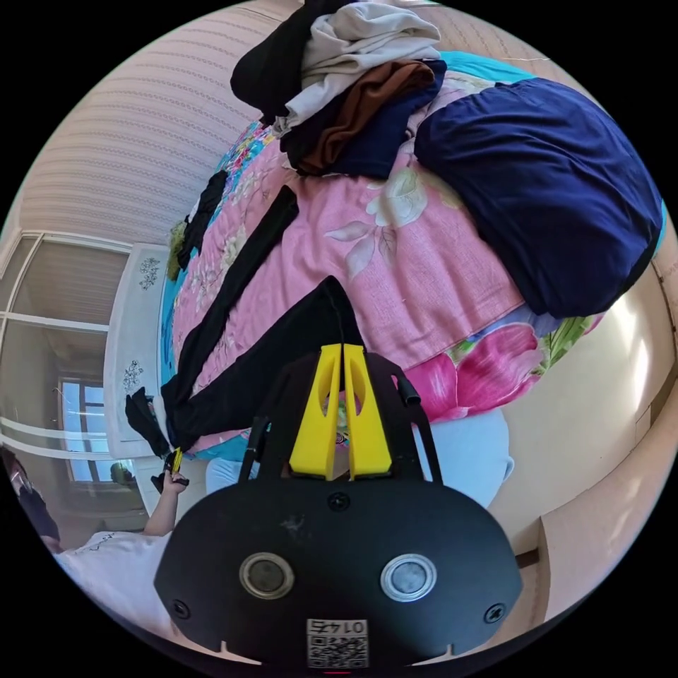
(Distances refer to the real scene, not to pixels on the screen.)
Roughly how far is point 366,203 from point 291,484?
0.282m

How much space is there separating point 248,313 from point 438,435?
1.176 feet

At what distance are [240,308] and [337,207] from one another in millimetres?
270

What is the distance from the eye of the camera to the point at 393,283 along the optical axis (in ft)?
0.640

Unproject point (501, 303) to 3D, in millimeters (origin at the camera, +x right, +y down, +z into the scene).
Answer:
(146, -38, 142)

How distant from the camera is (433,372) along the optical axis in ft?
0.614

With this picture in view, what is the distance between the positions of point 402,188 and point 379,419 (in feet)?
0.804

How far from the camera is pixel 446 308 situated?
169 mm

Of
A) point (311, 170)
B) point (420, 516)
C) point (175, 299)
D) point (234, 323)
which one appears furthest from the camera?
point (175, 299)

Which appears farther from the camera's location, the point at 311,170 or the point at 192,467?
the point at 192,467

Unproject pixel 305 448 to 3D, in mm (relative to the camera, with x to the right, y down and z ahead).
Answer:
(-12, 36, 63)

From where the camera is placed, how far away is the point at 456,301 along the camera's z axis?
0.539 ft

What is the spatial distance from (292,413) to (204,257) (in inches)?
31.44

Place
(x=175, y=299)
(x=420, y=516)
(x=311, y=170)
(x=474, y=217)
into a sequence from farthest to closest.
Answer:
1. (x=175, y=299)
2. (x=311, y=170)
3. (x=474, y=217)
4. (x=420, y=516)

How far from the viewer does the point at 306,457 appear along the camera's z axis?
0.061 m

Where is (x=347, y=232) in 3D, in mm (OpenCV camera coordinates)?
(9, -141, 223)

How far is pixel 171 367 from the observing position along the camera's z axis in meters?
0.956

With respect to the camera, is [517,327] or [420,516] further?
[517,327]

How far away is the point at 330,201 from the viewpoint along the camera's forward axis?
0.797ft

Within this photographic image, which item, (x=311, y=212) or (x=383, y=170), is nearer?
(x=383, y=170)

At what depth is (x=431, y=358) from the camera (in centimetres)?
18.5

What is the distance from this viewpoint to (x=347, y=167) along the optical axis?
0.704 ft

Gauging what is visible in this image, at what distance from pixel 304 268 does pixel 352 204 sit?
0.361ft
